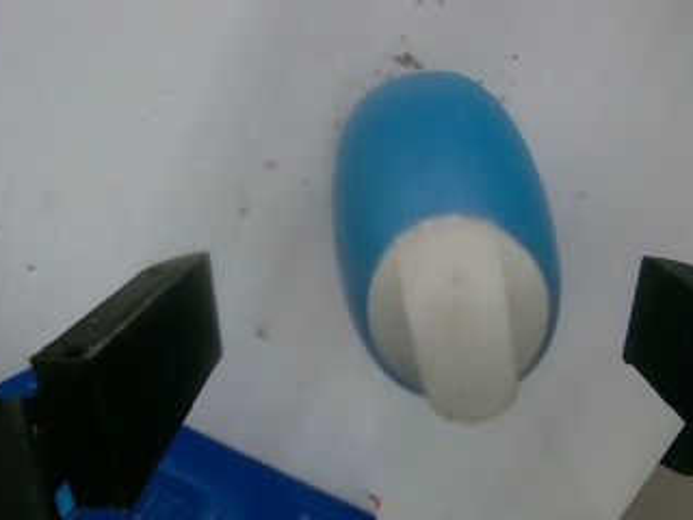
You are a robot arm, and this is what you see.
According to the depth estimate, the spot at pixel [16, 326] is 12.8 inches from the camera.
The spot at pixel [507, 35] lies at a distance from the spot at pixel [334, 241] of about 5.7 inches.
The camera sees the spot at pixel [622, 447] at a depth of 11.0 inches.
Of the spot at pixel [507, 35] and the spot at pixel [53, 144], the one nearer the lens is the spot at pixel [507, 35].
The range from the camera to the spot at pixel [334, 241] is 11.0 inches.
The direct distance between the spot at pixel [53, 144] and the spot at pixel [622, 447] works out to 15.6 inches.
